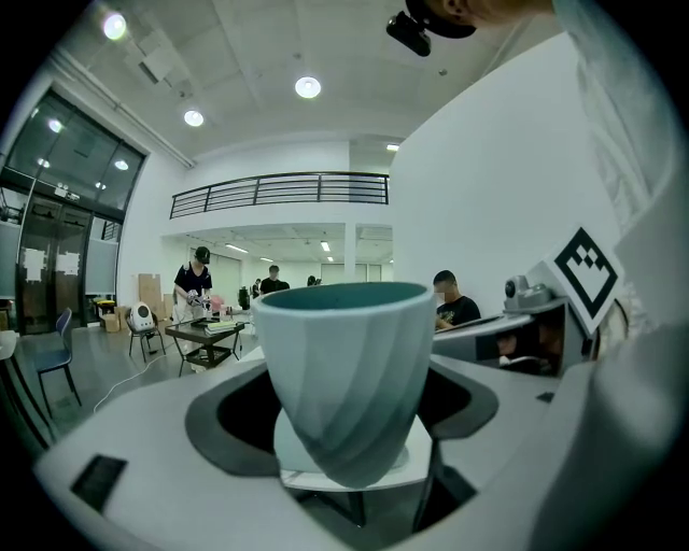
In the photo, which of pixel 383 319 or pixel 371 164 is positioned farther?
pixel 371 164

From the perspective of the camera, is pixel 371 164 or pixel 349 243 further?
pixel 371 164

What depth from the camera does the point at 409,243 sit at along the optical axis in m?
2.393

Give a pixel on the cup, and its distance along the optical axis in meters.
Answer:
[342, 375], 0.077 meters

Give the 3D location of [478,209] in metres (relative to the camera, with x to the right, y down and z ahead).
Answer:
(1.024, -0.518, 0.990)

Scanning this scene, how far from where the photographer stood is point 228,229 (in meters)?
3.420

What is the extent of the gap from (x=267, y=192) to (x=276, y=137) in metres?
1.724

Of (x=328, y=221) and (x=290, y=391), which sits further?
(x=328, y=221)

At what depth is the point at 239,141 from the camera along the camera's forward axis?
3.262 metres

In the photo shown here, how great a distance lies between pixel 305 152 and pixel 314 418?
4918mm

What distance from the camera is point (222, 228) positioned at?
3.262 metres

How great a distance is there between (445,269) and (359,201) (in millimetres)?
2516

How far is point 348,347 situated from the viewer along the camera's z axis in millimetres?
76

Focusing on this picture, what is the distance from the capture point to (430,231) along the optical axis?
177.0cm

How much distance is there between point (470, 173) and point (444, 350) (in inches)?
62.30

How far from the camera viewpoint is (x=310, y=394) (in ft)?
0.268

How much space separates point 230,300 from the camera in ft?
20.498

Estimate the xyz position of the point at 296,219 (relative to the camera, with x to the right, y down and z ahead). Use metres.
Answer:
(-1.006, -1.193, 3.180)
